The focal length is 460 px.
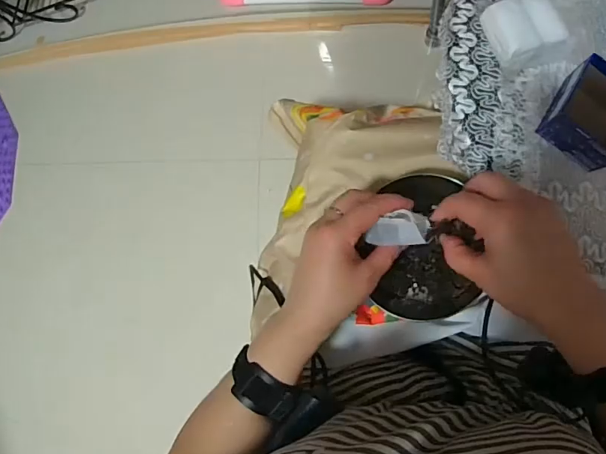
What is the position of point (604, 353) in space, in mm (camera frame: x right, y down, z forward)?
(203, 94, 262)

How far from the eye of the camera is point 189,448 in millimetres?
373

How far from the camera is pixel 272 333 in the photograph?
381 millimetres

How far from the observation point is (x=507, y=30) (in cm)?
38.6

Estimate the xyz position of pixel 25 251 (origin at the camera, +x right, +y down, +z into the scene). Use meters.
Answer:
(-0.822, 0.090, 1.186)

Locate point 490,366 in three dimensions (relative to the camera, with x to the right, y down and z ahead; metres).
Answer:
(0.185, 0.146, 0.429)

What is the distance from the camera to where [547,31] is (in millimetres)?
382

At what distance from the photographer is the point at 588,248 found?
15.68 inches

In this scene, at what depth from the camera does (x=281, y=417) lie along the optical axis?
372mm

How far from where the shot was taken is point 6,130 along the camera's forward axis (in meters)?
1.155

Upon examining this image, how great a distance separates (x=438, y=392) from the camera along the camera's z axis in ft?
1.344

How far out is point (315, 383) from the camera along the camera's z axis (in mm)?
446
